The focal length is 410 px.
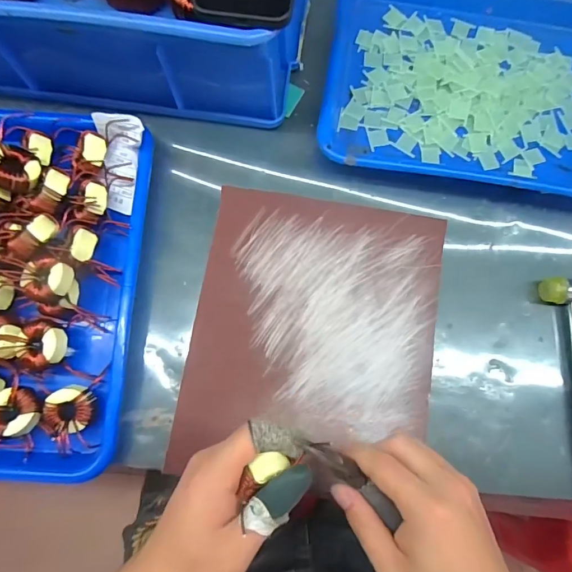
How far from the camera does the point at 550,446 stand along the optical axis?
1.203ft

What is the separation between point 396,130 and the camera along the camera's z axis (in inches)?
17.07

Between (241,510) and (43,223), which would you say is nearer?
(241,510)

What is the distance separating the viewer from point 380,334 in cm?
39.4

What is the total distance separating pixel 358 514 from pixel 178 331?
0.226m

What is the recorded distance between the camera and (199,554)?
0.783ft

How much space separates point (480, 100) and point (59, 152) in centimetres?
43.2

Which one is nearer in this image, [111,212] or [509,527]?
[111,212]

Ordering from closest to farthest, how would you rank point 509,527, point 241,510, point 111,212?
1. point 241,510
2. point 111,212
3. point 509,527

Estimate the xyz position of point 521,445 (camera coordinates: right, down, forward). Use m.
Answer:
(0.221, 0.149, 0.368)

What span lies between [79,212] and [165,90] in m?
0.144

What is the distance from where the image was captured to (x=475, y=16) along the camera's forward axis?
472 mm

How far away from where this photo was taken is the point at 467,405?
378 millimetres

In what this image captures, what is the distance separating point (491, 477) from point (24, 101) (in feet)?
1.931

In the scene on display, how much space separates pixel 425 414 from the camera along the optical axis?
373 mm

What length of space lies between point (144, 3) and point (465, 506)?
44.6 centimetres

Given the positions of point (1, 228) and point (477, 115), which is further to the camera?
point (477, 115)

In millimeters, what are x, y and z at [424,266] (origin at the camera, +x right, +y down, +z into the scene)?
(139, -18, 406)

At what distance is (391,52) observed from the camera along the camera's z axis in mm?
457

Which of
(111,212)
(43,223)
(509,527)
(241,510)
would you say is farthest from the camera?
(509,527)

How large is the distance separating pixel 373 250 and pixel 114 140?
0.908 ft

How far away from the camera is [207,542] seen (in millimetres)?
241

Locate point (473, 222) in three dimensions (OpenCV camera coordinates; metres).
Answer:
(0.189, -0.064, 0.408)
